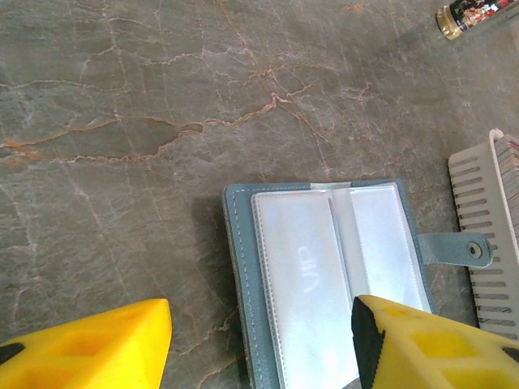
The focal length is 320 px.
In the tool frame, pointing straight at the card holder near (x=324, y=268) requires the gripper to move down.
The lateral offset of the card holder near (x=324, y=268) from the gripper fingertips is 1.3 in right.
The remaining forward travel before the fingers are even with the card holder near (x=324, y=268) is 2.3 in.
